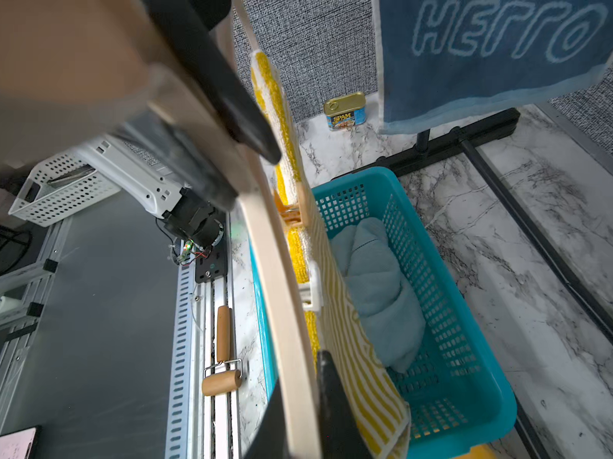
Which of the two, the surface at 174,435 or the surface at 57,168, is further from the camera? The surface at 57,168.
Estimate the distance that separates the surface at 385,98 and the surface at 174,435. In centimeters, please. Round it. Around 57 cm.
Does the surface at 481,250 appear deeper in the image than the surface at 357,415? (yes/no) Yes.
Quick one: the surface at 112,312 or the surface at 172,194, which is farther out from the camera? The surface at 112,312.
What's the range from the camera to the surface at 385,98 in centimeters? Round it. Around 28 cm.
